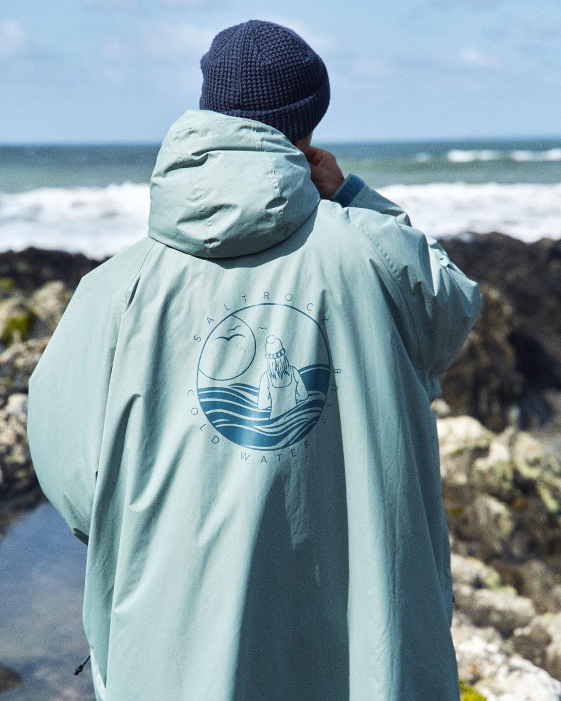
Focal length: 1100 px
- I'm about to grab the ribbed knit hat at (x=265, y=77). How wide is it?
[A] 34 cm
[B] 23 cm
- [B]
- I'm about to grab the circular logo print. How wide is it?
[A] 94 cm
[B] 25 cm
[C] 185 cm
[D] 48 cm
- [B]
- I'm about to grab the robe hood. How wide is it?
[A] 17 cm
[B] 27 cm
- [B]
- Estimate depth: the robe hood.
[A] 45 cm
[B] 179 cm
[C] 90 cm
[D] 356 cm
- [B]
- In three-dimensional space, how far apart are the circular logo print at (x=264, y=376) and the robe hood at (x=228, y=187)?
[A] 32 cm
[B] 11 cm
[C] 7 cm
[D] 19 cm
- [A]
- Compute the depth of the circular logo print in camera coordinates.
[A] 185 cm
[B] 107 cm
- [A]
